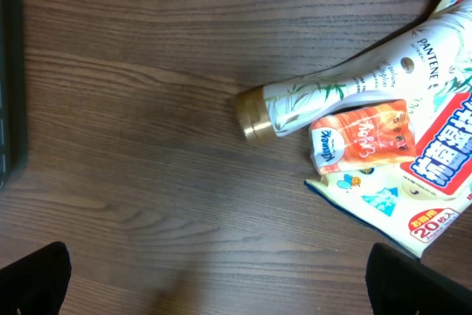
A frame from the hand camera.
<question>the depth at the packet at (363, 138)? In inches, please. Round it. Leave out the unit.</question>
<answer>9</answer>
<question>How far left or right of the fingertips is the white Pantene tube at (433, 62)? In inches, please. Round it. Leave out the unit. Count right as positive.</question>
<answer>6</answer>
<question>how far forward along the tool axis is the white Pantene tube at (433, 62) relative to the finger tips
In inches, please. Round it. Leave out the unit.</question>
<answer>5</answer>
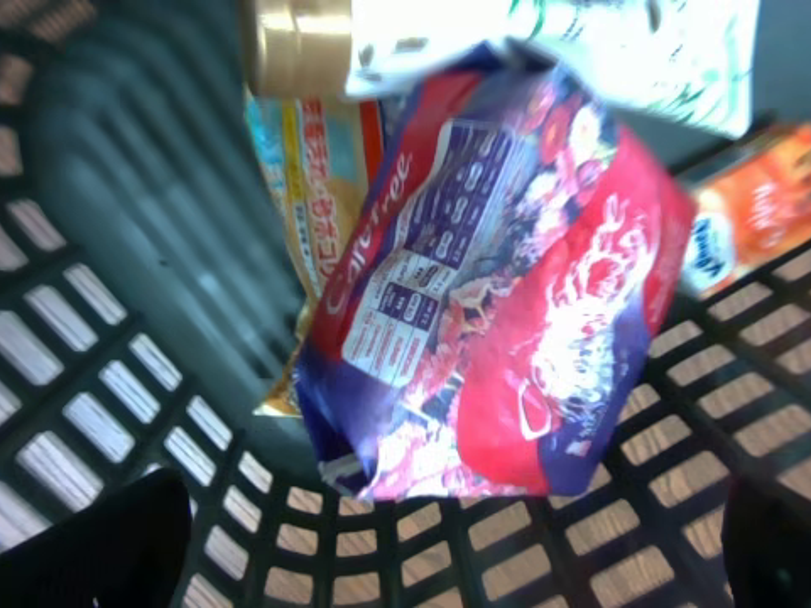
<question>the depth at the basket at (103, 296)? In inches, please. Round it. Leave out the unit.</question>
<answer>9</answer>
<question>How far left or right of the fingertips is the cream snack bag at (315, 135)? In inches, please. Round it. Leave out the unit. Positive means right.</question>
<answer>-2</answer>
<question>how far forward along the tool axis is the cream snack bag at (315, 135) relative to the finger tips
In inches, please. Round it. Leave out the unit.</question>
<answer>5</answer>
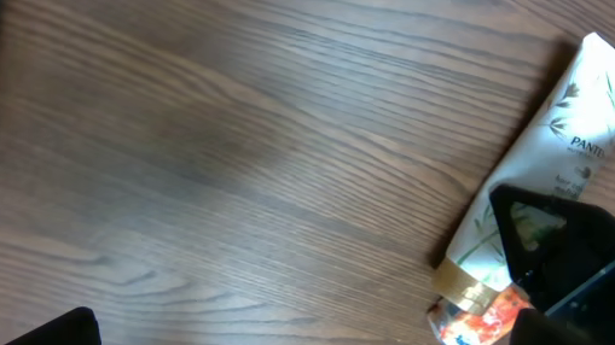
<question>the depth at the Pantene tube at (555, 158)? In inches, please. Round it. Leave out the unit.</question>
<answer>11</answer>
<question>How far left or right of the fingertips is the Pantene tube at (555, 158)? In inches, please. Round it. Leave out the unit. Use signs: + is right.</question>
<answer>7</answer>
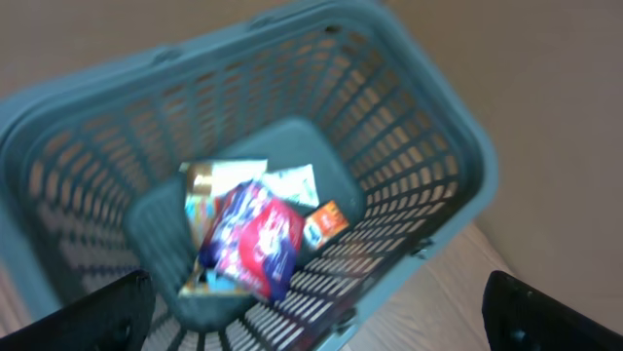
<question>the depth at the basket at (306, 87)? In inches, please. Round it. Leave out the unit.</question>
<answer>20</answer>
